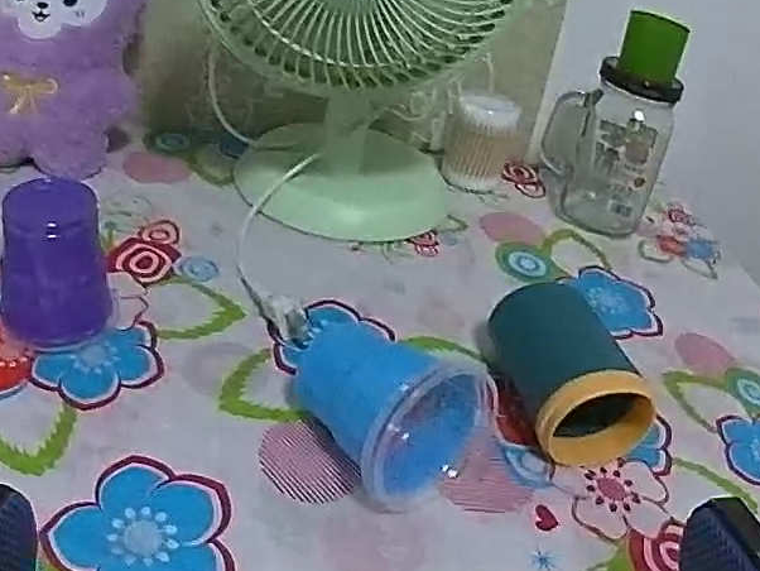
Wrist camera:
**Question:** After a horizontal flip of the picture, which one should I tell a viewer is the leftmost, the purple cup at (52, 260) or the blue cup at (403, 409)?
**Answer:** the blue cup

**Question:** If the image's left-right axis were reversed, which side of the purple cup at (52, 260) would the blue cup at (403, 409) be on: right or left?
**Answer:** left

